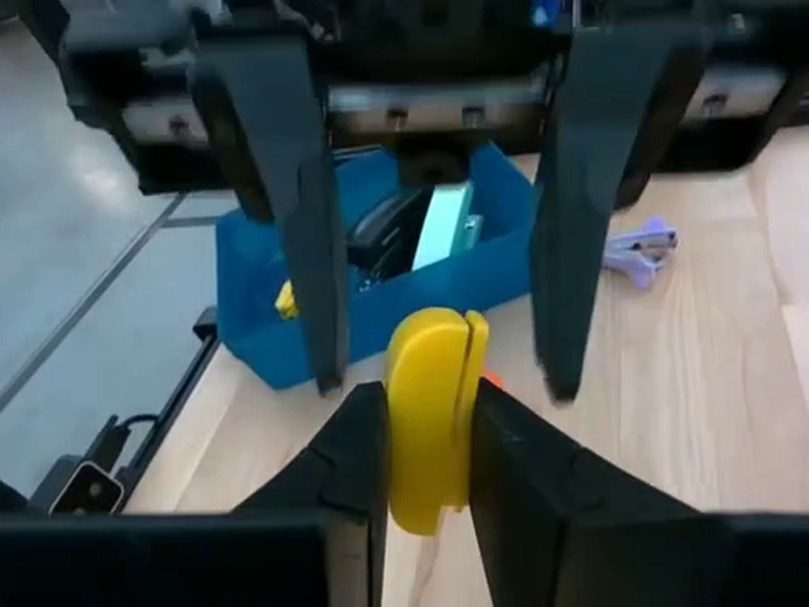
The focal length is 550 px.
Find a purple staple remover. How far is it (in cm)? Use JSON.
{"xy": [639, 250], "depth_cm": 39.7}
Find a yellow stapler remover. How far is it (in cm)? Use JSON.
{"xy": [437, 351], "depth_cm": 9.4}
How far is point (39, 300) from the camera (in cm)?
234.6
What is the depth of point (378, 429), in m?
0.081
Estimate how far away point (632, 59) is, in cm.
11.5
